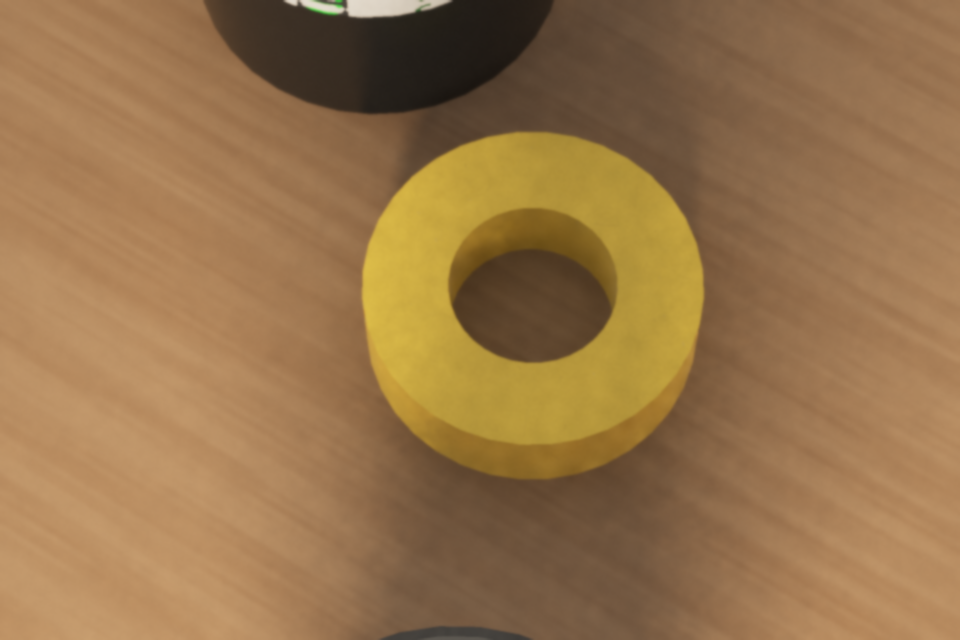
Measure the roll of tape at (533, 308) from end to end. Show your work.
Real size: about 6.7 cm
Edges: (533, 132), (533, 478)
Size in pixels = 478 - 132 = 346 px
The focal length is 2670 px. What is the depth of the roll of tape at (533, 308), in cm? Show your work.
Depth = focal length * real size / size in pixels = 2670 * 6.7 / 346 = 51.7 cm
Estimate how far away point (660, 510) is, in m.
0.504
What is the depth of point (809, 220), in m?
0.528
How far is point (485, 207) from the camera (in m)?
0.508
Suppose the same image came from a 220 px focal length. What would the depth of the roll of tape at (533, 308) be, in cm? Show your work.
Depth = focal length * real size / size in pixels = 220 * 6.7 / 346 = 4.3 cm
